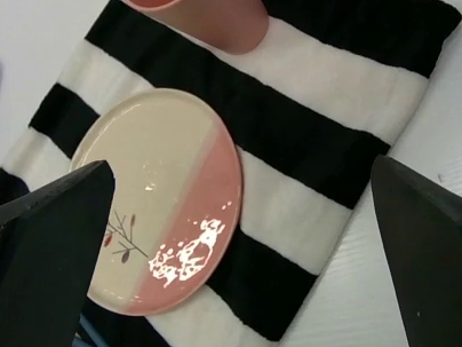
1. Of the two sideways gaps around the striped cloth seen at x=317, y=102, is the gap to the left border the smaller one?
no
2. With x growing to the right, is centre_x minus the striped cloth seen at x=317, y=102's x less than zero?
yes
